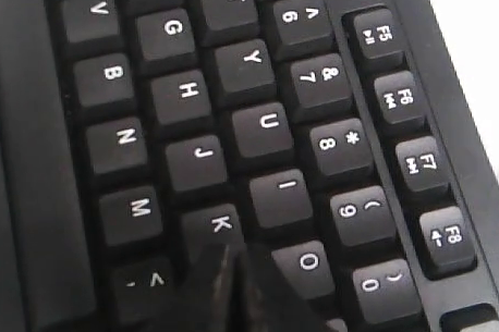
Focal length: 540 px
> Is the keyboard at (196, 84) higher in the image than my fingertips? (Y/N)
Y
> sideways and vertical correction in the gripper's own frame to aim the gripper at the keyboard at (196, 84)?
1.0 cm to the left / 4.2 cm up
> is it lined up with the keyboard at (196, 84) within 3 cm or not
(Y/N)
N
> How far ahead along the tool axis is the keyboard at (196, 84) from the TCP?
4.3 cm
